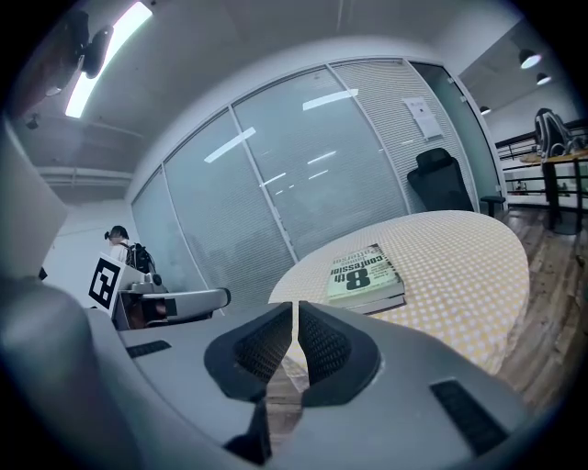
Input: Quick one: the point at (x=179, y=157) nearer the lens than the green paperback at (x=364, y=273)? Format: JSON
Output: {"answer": false}
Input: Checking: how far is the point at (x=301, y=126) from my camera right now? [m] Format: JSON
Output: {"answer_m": 1.013}
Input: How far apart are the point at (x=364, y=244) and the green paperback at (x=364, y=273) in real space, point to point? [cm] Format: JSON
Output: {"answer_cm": 39.2}
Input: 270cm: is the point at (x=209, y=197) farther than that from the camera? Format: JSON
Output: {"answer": false}
